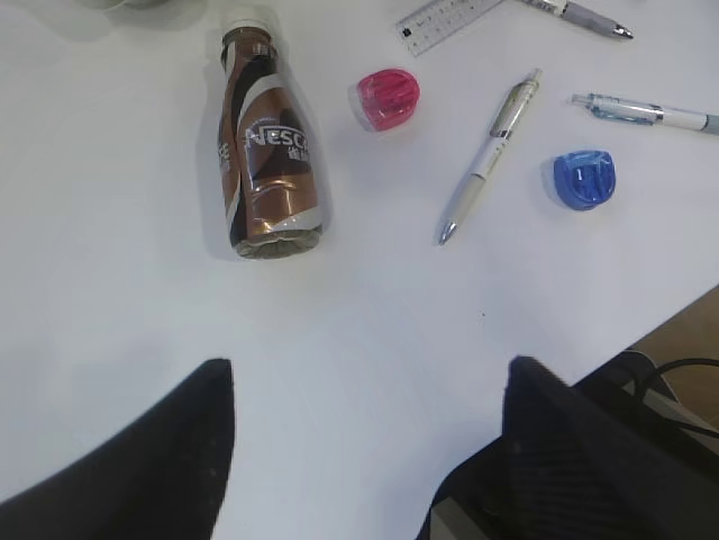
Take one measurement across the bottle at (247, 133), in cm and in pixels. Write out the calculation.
Real span ≈ 5.2 cm
Endpoints: (218, 138), (301, 125)
Span in pixels = √((301 − 218)² + (138 − 125)²) = 84 px
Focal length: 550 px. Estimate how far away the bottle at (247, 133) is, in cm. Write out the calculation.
Distance from the camera = focal length × real span ÷ span in pixels = 550 × 5.2 ÷ 84 = 34.0 cm
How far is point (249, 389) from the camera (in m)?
0.360
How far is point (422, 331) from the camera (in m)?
0.371
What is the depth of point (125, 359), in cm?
36.1
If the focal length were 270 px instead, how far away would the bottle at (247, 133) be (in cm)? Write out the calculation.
Distance from the camera = focal length × real span ÷ span in pixels = 270 × 5.2 ÷ 84 = 16.7 cm
